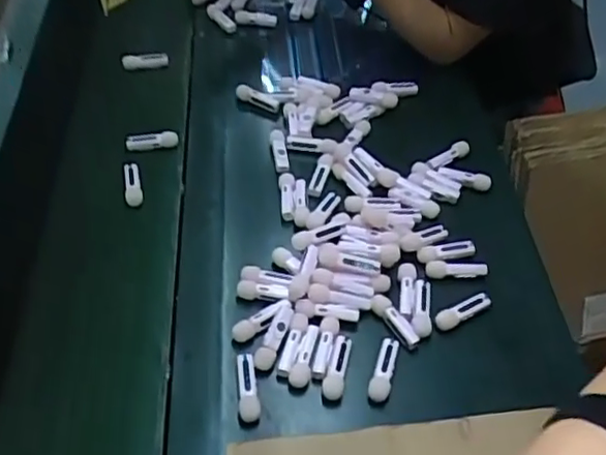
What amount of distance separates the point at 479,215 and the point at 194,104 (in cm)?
42.8

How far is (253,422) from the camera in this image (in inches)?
23.34

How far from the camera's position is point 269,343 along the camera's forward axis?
2.065ft

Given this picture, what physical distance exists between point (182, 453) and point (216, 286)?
17.5 centimetres

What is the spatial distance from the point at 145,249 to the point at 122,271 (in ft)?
0.114

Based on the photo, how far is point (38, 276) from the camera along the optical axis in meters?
0.709

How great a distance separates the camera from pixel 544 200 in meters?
0.939

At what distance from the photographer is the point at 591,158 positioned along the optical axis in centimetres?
90.4

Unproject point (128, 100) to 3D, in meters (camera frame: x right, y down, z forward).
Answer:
(-0.239, -0.174, 0.886)

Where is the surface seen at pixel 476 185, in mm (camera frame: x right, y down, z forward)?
(213, -51, 794)

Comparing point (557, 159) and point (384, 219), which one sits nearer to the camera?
point (384, 219)

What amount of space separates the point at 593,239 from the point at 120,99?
2.385 ft

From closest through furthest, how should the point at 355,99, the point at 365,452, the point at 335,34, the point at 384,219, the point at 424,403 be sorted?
the point at 365,452 → the point at 424,403 → the point at 384,219 → the point at 355,99 → the point at 335,34

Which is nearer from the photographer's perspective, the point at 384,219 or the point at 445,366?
the point at 445,366

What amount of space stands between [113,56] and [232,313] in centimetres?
47.2

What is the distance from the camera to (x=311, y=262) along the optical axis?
2.235 ft

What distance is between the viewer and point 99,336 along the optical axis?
671 millimetres

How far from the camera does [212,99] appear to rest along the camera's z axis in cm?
90.8

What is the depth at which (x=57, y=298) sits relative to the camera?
69.7 centimetres

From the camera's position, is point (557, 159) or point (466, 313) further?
point (557, 159)

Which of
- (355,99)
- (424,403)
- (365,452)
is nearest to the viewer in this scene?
(365,452)

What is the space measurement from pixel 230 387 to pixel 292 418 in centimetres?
6.5

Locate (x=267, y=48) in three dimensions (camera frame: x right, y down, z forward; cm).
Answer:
(-5.7, -28.5, 102.5)
